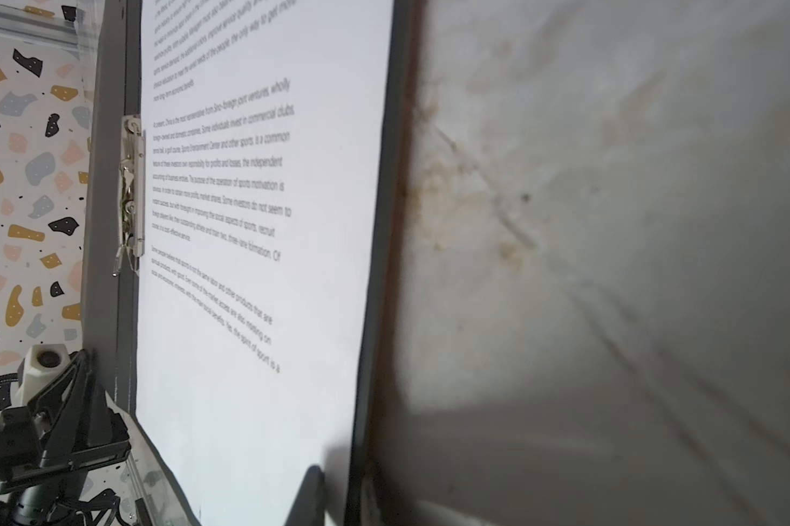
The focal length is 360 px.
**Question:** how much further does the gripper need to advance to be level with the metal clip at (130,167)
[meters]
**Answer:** 0.176 meters ahead.

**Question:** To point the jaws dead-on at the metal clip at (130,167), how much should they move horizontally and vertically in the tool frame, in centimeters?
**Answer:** The gripper should go 13.4 centimeters left and 4.1 centimeters up.

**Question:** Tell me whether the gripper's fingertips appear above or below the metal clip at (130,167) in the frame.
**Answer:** The gripper's fingertips appear below the metal clip at (130,167) in the frame.

